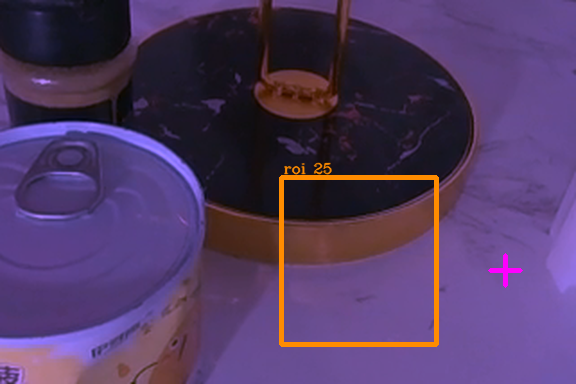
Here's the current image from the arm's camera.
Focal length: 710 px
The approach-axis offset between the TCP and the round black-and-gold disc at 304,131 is 17.7 centimeters.
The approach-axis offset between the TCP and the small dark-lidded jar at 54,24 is 10.7 centimeters.
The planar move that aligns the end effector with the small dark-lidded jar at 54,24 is 7.6 centimeters to the left and 1.2 centimeters up.
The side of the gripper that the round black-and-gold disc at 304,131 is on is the left.
